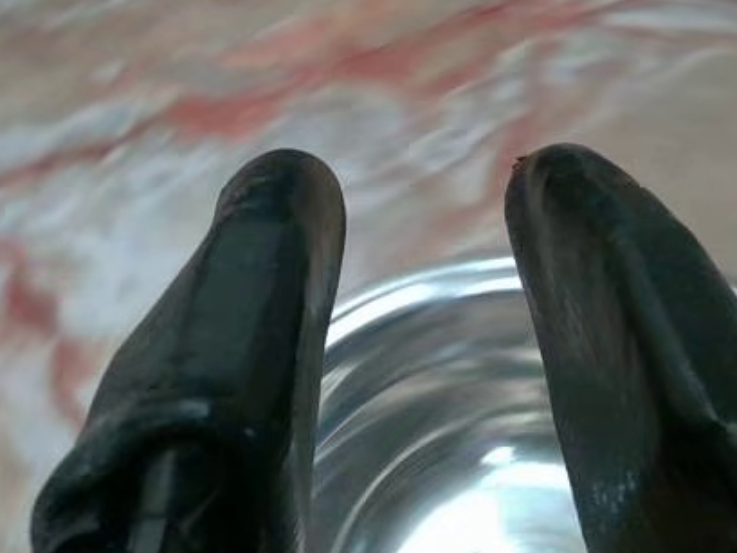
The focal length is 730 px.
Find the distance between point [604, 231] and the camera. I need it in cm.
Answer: 7.2
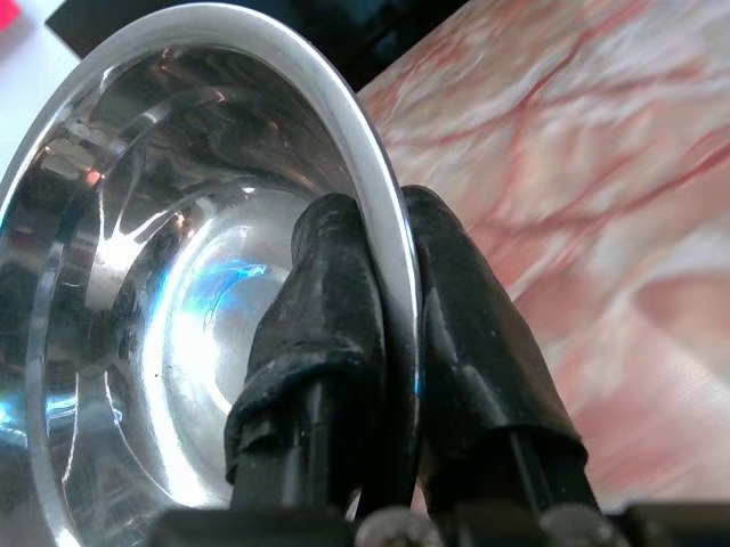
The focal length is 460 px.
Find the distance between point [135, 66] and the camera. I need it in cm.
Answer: 11.1
